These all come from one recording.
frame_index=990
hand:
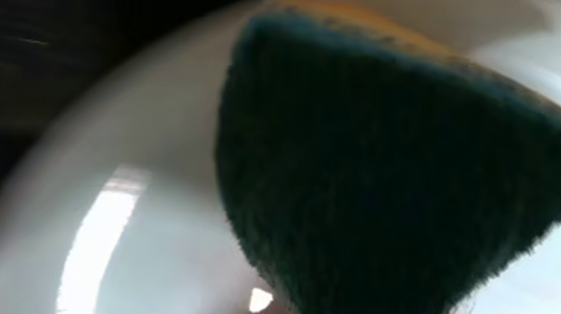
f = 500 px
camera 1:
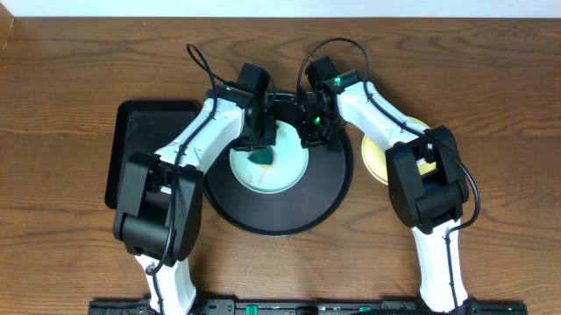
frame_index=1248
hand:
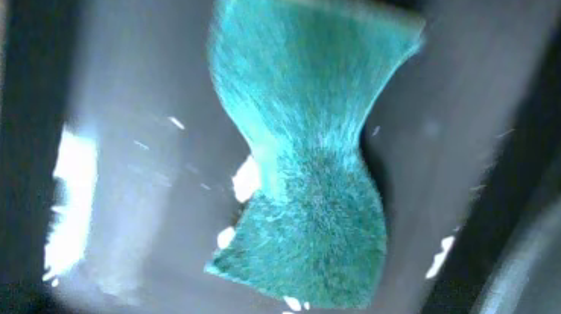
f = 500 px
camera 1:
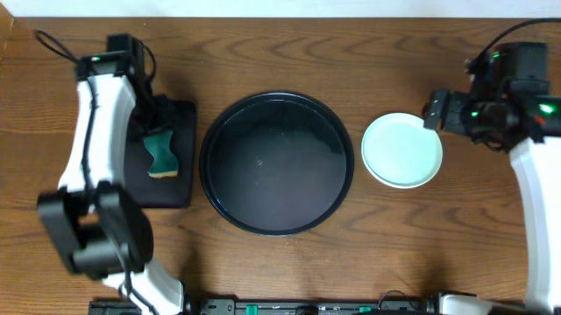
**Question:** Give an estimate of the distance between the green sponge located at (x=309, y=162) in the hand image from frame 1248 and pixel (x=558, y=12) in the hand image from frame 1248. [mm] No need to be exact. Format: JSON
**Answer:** {"result_mm": 111}

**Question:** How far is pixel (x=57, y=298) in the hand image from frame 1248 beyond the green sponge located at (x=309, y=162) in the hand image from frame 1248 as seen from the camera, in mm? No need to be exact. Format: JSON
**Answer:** {"result_mm": 75}

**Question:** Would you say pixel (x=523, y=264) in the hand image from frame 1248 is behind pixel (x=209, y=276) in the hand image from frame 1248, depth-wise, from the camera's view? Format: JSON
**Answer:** {"result": false}

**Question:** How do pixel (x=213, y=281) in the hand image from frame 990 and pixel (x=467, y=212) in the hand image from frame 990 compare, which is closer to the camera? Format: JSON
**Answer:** {"result": "pixel (x=467, y=212) in the hand image from frame 990"}

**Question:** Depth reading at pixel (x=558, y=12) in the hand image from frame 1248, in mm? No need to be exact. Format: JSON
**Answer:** {"result_mm": 178}

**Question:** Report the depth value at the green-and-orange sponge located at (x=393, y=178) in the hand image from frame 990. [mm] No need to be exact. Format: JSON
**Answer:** {"result_mm": 69}

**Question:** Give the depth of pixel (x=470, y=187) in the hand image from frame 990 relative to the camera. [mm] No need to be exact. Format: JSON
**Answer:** {"result_mm": 68}

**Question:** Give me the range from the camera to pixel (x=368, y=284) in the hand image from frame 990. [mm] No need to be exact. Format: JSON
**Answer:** {"result_mm": 69}

